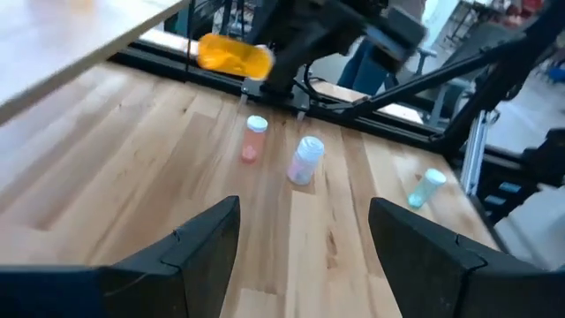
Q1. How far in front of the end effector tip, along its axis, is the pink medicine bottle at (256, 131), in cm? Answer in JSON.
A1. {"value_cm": 25.6}

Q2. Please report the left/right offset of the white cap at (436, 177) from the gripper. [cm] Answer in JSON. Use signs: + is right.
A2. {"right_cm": 19.7}

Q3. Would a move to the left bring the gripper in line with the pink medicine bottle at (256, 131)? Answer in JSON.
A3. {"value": true}

